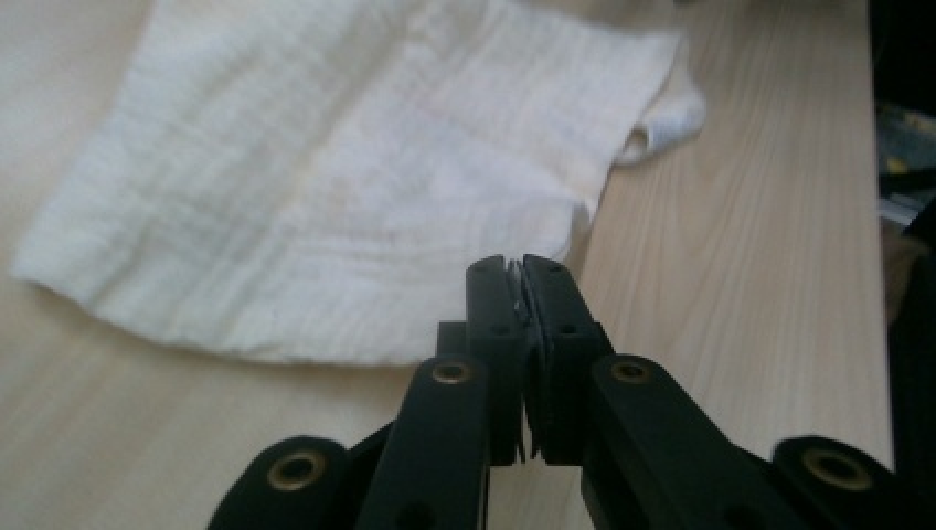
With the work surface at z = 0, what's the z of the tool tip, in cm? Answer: The drop is 3.2 cm.
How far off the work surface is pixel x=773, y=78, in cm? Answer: Its height is 0.0 cm.
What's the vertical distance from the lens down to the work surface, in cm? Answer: The camera is at 13.2 cm.
